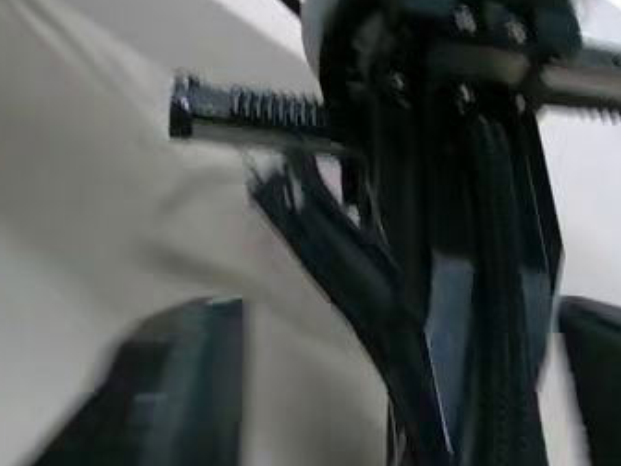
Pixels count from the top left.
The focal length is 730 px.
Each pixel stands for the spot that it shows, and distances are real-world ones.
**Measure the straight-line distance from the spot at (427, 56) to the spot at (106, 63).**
Around 18.0 cm.

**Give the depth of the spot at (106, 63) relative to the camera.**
Its depth is about 28.2 cm.

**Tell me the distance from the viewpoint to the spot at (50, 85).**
Roughly 26.1 cm from the viewpoint.

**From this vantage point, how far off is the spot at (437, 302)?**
The depth is 11.4 cm.

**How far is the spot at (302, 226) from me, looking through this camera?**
About 15.5 cm from the camera.

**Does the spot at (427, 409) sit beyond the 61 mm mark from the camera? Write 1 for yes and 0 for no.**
1

